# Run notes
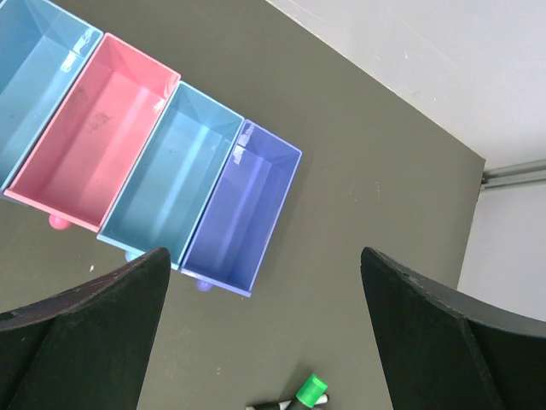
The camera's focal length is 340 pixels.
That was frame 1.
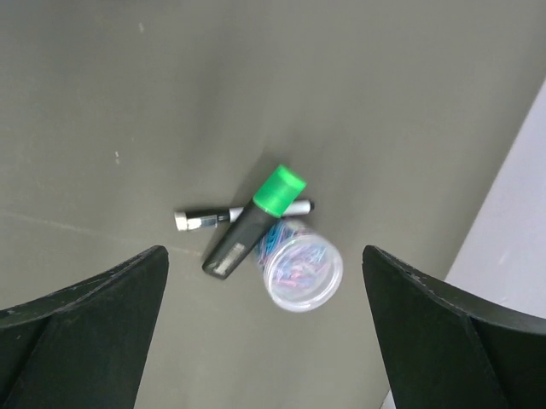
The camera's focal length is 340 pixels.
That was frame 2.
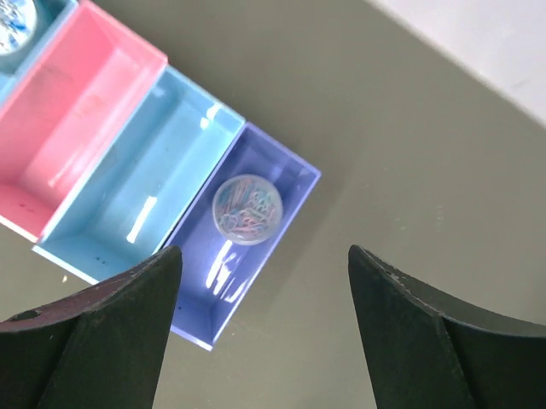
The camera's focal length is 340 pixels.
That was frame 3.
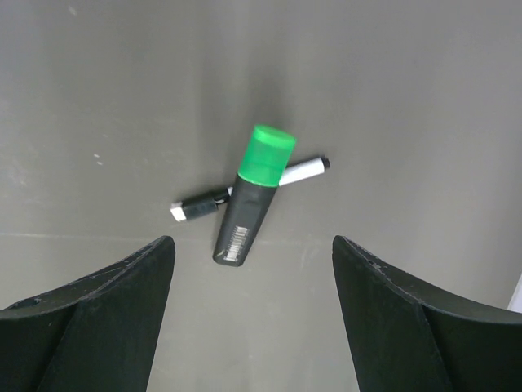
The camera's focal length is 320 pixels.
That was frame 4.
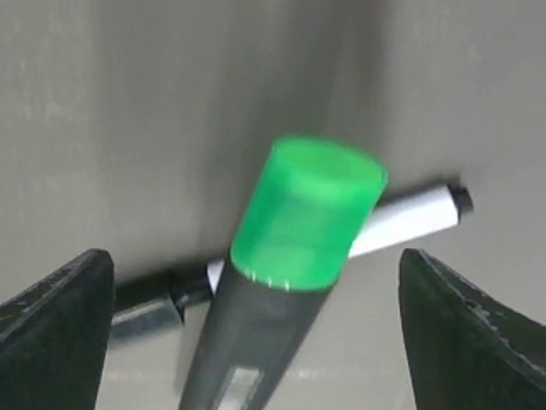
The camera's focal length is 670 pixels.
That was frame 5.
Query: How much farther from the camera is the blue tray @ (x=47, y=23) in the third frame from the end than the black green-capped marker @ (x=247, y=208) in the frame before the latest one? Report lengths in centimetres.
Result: 4 cm
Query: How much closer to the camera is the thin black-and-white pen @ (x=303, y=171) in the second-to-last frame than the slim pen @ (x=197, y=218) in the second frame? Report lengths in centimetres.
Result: 4 cm
